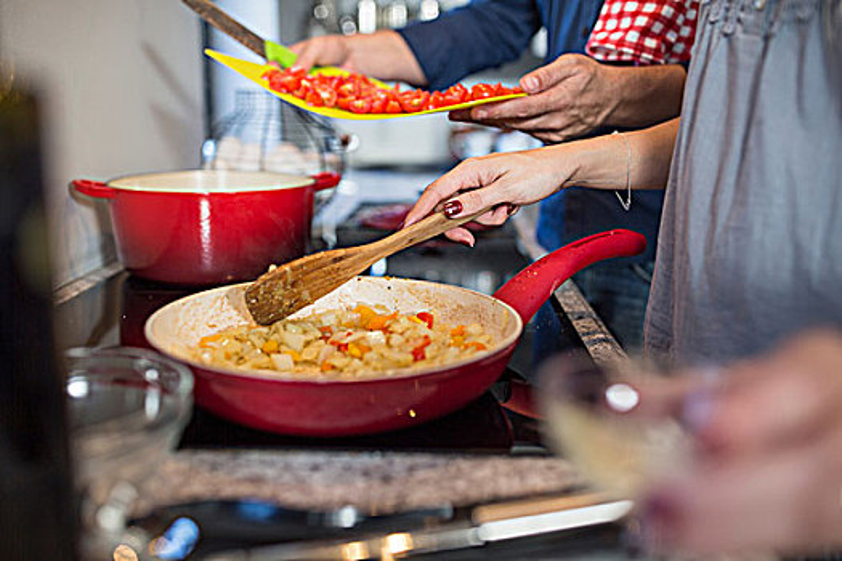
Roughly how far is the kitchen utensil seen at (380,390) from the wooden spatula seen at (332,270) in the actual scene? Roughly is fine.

21 centimetres

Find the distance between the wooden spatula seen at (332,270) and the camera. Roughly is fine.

96 centimetres

